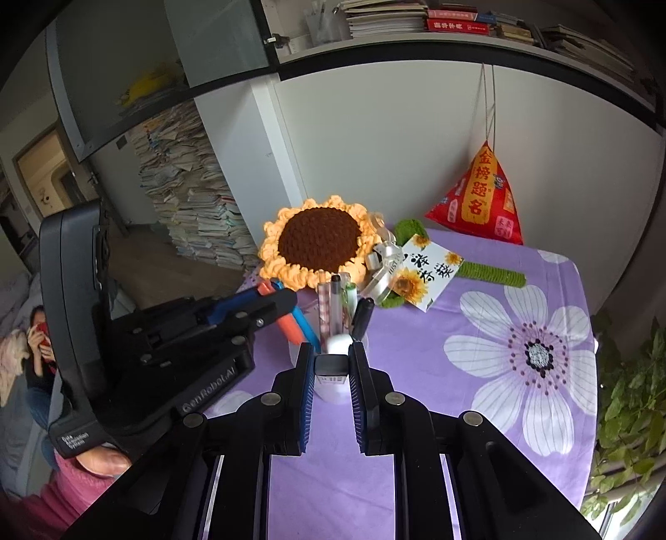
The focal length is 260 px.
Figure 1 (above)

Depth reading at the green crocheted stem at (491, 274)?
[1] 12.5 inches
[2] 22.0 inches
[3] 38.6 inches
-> 1
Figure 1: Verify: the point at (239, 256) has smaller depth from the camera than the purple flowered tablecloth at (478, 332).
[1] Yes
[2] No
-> 2
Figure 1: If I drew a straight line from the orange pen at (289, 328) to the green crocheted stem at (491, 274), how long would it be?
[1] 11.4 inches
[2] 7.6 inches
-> 1
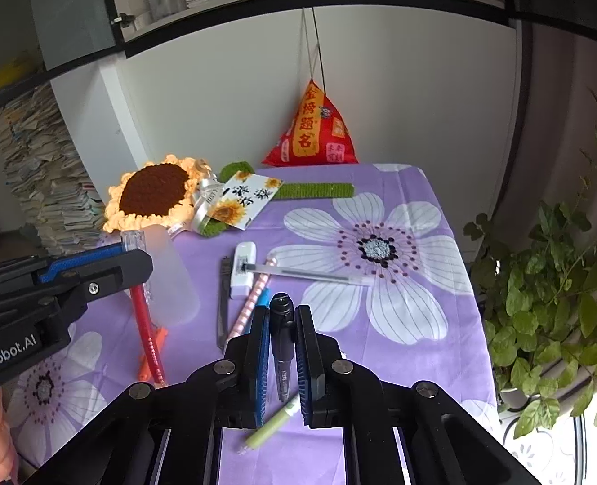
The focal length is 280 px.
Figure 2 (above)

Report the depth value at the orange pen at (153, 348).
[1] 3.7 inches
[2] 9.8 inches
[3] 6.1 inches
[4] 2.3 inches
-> 3
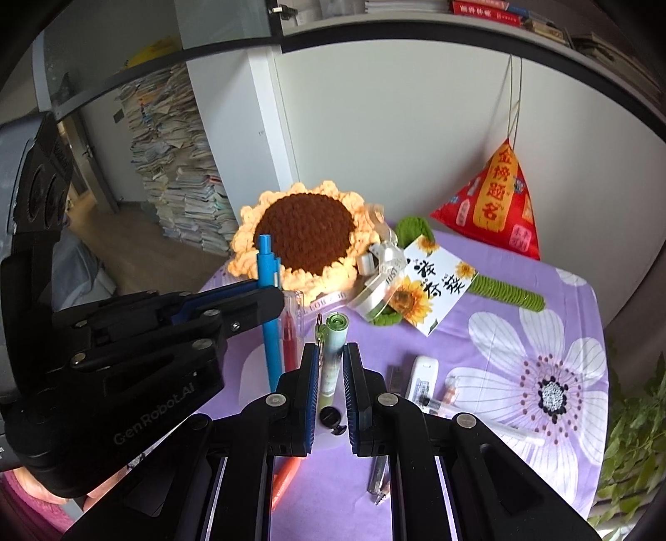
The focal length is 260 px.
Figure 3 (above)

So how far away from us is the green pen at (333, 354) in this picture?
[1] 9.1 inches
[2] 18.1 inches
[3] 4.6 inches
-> 3
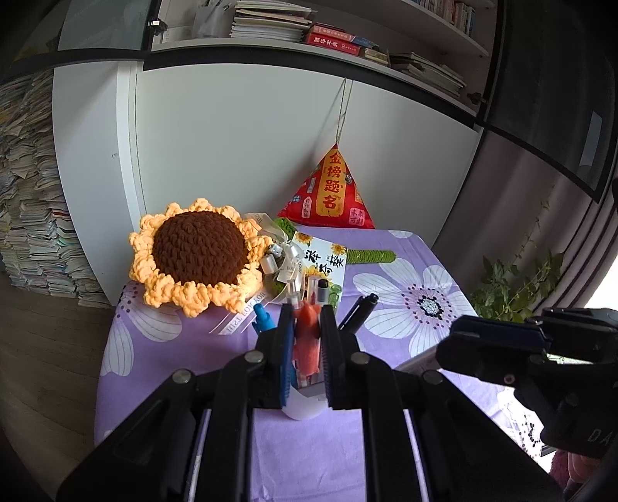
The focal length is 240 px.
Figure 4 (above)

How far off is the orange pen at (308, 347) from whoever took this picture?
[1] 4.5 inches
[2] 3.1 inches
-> 1
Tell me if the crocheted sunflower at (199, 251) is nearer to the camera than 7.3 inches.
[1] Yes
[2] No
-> 2
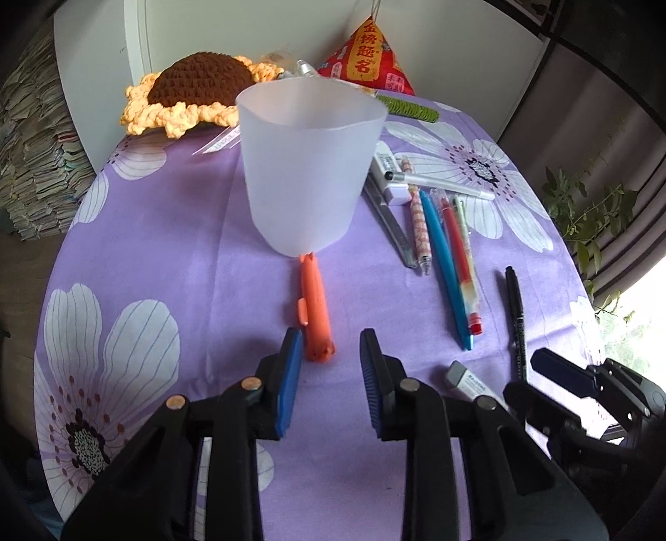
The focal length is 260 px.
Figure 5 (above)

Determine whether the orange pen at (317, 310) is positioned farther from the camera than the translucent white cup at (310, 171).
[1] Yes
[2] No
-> 1
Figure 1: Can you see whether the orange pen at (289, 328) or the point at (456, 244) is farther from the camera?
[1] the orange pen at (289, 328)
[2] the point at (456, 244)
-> 2
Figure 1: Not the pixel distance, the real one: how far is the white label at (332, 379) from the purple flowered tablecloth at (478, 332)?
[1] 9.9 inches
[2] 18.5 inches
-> 1
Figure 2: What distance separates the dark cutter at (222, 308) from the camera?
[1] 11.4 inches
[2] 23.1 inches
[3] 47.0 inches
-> 1
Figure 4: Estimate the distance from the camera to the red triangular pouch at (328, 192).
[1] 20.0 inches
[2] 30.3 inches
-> 1
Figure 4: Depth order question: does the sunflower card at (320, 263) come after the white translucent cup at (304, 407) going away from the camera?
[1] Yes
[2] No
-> 1
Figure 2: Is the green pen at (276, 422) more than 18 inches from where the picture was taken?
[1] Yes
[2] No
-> 2
